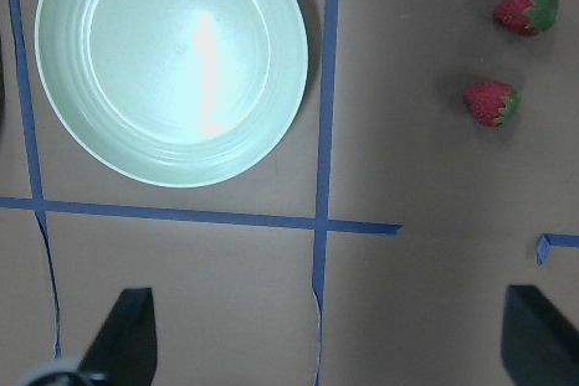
Work out how much the end effector should move sideways and vertically to point at the plate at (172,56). (in cm)
Answer: Left: 10.0 centimetres, up: 5.7 centimetres
In the gripper's frame, where vertically is the strawberry at (528,11) compared with the gripper's line of pointing? (in cm)
Answer: Up: 8.7 centimetres
How much do the fingers need to go left or right to get in line with the strawberry at (528,11)? (in cm)
Answer: Right: 13.5 centimetres
Would the hand remain short of the plate following a 60 centimetres forward move along its axis?
Answer: No
How far is the strawberry at (528,11) in front of your fingers, counting only the direction they point? (in cm)
Answer: About 22.8 centimetres
